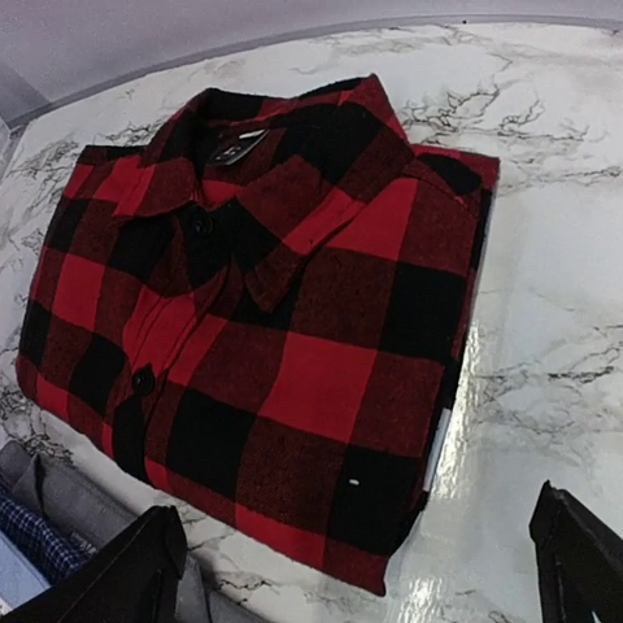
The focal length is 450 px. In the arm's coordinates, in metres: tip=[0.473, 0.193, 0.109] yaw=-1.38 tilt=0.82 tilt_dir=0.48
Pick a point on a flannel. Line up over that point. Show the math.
Flannel: pixel (256, 278)
Spot straight below the gripper: (398, 504)
Gap right in the picture ≈ -0.059 m
Gap up in the picture ≈ 0.094 m
Picture right, in the arm's axes = (cos(yaw), sin(yaw)) = (cos(-1.38), sin(-1.38)) = (0.190, -0.982)
Picture up, in the arm's axes = (-sin(yaw), cos(yaw)) = (0.982, 0.190)
Move = gap right * picture right + gap up * picture up = -0.059 * (0.190, -0.982) + 0.094 * (0.982, 0.190) = (0.081, 0.076) m
New position = tip + move = (0.473, 0.193) + (0.081, 0.076) = (0.554, 0.269) m
Distance to move = sqrt(0.081^2 + 0.076^2) = 0.111 m
Lined up to begin with (within 0.02 m)? 0.111 >= 0.02, so no
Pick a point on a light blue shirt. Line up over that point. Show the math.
Light blue shirt: pixel (1, 571)
Spot straight below the gripper: (398, 504)
Gap right in the picture ≈ -0.182 m
Gap up in the picture ≈ -0.053 m
Picture right, in the arm's axes = (cos(yaw), sin(yaw)) = (cos(-1.38), sin(-1.38)) = (0.190, -0.982)
Picture up, in the arm's axes = (-sin(yaw), cos(yaw)) = (0.982, 0.190)
Move = gap right * picture right + gap up * picture up = -0.182 * (0.190, -0.982) + (-0.053) * (0.982, 0.190) = (-0.087, 0.169) m
New position = tip + move = (0.473, 0.193) + (-0.087, 0.169) = (0.386, 0.362) m
Distance to move = sqrt((-0.087)^2 + 0.169^2) = 0.190 m
Lined up to begin with (within 0.02 m)? 0.190 >= 0.02, so no
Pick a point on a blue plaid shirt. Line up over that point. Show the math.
Blue plaid shirt: pixel (46, 548)
Spot straight below the gripper: (398, 504)
Gap right in the picture ≈ -0.174 m
Gap up in the picture ≈ -0.041 m
Picture right, in the arm's axes = (cos(yaw), sin(yaw)) = (cos(-1.38), sin(-1.38)) = (0.190, -0.982)
Picture up, in the arm's axes = (-sin(yaw), cos(yaw)) = (0.982, 0.190)
Move = gap right * picture right + gap up * picture up = -0.174 * (0.190, -0.982) + (-0.041) * (0.982, 0.190) = (-0.073, 0.163) m
New position = tip + move = (0.473, 0.193) + (-0.073, 0.163) = (0.400, 0.356) m
Distance to move = sqrt((-0.073)^2 + 0.163^2) = 0.179 m
Lined up to begin with (within 0.02 m)? 0.179 >= 0.02, so no
